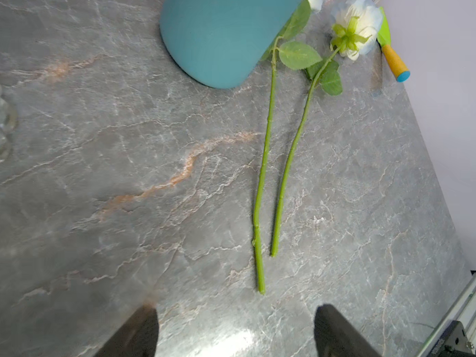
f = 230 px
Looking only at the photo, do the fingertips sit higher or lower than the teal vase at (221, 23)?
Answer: The fingertips are lower in the photo.
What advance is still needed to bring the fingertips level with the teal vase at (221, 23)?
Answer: 149 millimetres in the pointing direction.
